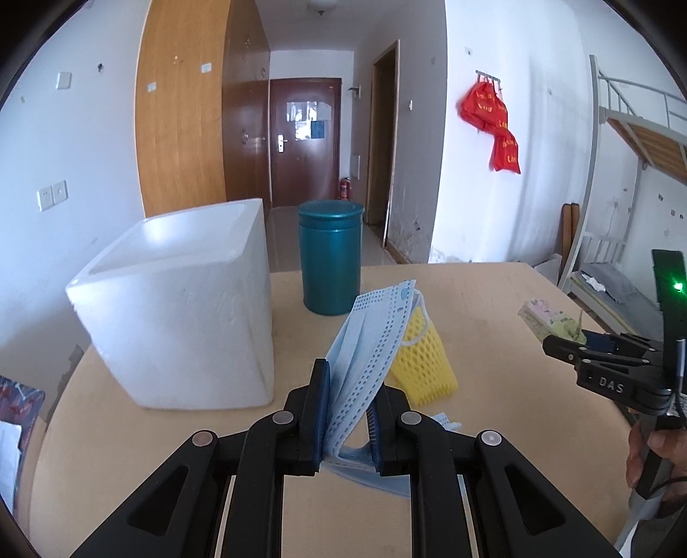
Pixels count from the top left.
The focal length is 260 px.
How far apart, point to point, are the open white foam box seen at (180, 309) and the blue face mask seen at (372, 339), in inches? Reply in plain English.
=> A straight line from the open white foam box seen at (180, 309) to the blue face mask seen at (372, 339) would be 5.4 in long.
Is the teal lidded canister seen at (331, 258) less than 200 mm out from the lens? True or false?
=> False.
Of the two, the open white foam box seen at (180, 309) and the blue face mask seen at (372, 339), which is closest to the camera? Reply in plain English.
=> Checking the open white foam box seen at (180, 309) against the blue face mask seen at (372, 339), the one with less depth is the blue face mask.
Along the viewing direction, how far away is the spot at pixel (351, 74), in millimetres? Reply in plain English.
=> Relative to the camera, the spot at pixel (351, 74) sits at a depth of 2828 mm.
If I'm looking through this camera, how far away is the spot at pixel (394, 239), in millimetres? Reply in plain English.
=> From the lens, the spot at pixel (394, 239) is about 2287 mm away.
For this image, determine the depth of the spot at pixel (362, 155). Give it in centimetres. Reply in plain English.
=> The camera sees the spot at pixel (362, 155) at a depth of 291.6 cm.
